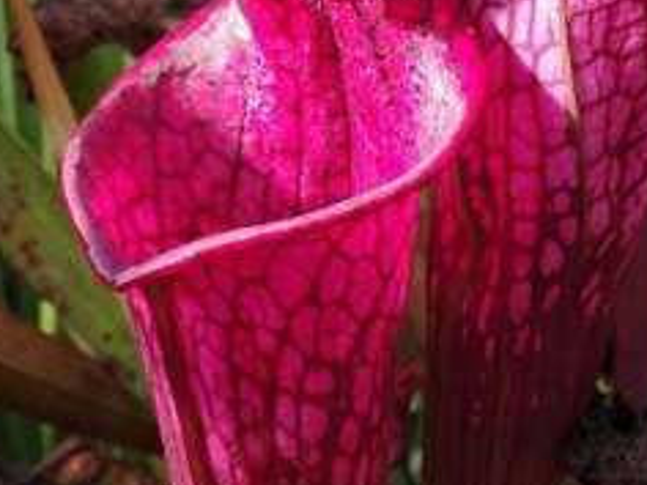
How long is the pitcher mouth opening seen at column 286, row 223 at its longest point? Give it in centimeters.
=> 4.5 centimeters
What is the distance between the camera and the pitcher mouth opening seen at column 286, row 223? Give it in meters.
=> 0.266 meters
